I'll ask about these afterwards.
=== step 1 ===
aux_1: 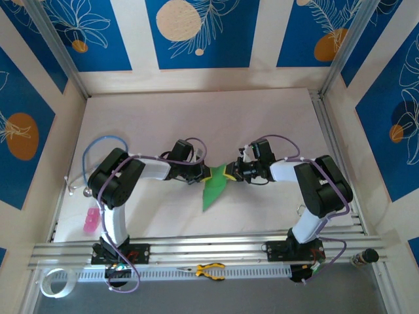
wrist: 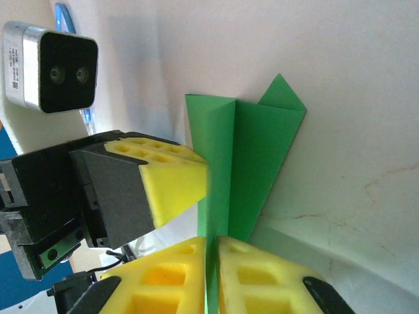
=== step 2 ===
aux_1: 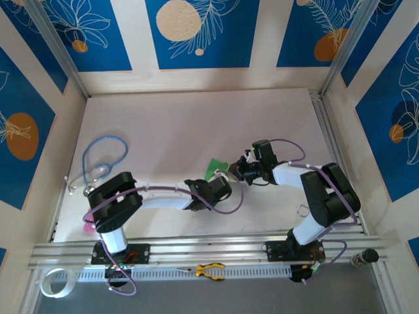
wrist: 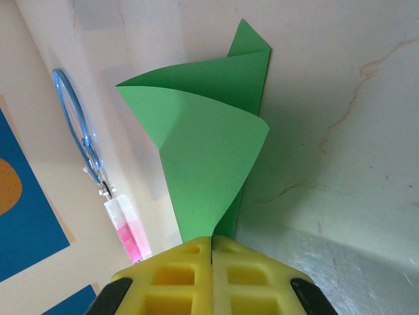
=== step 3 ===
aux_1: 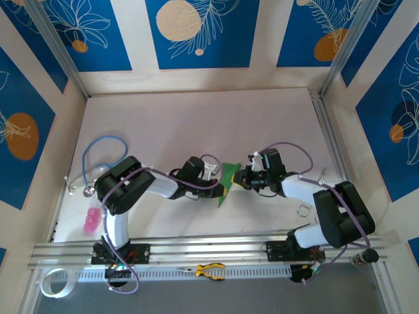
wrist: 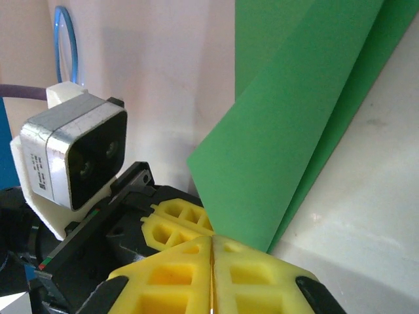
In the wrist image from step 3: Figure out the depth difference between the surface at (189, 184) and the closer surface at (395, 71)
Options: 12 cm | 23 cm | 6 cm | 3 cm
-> 12 cm
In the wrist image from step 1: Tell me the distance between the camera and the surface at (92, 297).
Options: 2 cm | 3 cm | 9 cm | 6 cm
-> 6 cm
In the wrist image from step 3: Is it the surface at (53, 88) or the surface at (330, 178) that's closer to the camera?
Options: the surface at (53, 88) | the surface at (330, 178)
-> the surface at (330, 178)
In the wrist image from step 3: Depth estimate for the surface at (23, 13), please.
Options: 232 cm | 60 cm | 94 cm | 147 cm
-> 60 cm
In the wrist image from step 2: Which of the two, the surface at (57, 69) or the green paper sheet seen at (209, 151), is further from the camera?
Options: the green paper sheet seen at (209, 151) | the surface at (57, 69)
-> the surface at (57, 69)
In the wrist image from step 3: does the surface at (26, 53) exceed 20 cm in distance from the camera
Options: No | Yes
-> Yes
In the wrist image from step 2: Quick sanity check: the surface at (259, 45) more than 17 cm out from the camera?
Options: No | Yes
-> No
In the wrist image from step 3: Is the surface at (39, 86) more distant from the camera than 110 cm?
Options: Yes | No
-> No
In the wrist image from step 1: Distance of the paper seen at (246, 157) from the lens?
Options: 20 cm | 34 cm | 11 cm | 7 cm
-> 11 cm
